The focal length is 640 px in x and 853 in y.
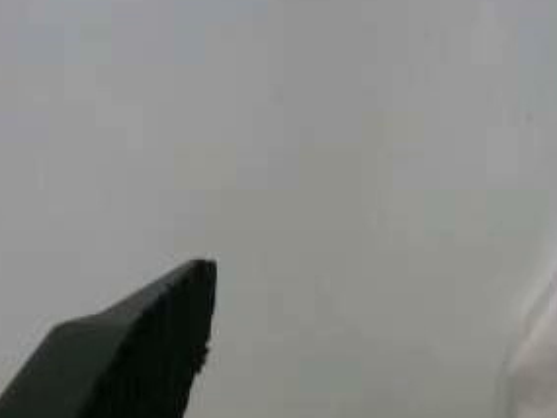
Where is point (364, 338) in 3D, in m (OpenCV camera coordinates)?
(0.068, 0.075, 0.487)

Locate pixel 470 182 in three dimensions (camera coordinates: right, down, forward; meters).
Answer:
(0.146, -0.016, 0.468)

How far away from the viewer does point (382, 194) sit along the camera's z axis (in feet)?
1.578

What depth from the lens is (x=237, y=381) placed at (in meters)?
0.507

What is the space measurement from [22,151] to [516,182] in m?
0.378

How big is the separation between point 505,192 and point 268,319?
0.644 feet

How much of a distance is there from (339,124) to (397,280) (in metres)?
0.100

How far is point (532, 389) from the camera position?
1.447ft

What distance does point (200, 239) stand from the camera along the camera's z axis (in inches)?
19.96

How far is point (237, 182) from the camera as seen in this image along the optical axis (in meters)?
0.501

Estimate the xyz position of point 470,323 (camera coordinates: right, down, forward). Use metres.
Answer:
(0.149, 0.065, 0.472)

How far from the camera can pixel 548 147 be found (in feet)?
1.500

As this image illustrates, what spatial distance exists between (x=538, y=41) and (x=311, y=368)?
0.254 m

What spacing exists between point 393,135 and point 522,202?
105 millimetres

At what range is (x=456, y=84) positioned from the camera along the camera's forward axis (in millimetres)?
468

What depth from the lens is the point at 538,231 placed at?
460 millimetres

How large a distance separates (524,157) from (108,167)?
317 mm

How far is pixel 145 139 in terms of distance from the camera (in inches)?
20.16
